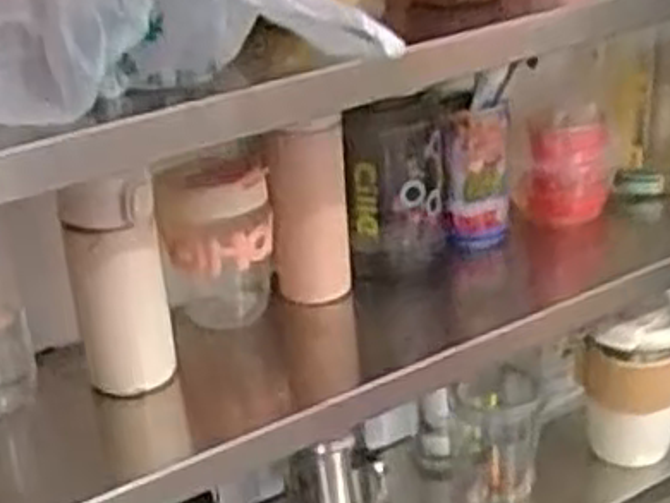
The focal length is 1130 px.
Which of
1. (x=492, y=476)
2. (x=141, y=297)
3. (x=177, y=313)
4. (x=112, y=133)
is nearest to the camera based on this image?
(x=112, y=133)

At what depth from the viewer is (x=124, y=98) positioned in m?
0.657

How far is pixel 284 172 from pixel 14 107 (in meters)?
0.275

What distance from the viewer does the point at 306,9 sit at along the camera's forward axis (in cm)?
58.9

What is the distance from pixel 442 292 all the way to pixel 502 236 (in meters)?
0.106

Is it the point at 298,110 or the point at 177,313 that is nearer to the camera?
the point at 298,110

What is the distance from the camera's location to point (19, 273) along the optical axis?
2.640 ft

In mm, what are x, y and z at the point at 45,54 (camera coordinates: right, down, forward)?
(-158, -107, 622)

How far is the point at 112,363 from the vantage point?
0.774 metres

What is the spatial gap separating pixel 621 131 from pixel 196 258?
1.340 ft

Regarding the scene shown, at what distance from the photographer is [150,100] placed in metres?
0.659

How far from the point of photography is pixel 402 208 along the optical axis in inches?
36.05

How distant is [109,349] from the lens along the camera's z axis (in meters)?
0.767

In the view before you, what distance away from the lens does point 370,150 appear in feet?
2.903

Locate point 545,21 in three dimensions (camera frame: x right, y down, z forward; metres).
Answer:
(0.139, -0.151, 0.762)

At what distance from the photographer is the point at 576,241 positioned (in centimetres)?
103.1

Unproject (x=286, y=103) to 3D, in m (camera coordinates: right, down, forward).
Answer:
(-0.028, -0.085, 0.657)

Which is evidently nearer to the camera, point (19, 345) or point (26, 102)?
point (26, 102)

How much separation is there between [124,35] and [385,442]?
0.614 m

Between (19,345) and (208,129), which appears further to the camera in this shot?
(19,345)

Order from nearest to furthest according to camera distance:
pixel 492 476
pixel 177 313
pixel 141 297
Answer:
pixel 141 297
pixel 177 313
pixel 492 476

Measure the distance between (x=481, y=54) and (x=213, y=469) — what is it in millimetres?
325

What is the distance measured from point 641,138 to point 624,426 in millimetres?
265
